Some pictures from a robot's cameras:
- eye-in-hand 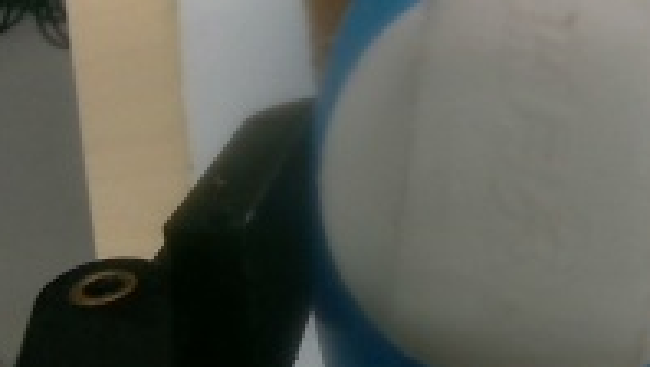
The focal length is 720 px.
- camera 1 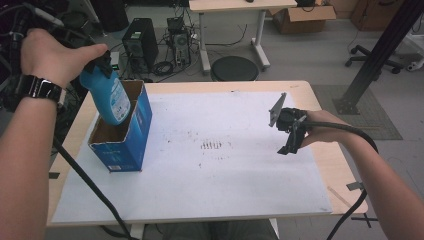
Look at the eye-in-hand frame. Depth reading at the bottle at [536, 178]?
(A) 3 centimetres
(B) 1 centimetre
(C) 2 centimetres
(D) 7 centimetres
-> D
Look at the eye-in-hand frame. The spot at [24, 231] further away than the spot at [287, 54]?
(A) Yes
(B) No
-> A
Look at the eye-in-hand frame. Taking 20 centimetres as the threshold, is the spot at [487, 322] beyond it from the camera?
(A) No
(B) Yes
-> A
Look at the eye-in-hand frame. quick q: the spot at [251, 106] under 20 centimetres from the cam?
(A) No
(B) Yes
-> A
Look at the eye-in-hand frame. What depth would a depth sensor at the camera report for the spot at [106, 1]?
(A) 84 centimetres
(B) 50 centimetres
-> B
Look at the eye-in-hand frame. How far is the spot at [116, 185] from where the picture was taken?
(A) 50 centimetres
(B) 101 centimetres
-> A
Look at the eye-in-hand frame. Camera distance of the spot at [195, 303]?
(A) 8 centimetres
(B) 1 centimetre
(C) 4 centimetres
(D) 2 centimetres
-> A
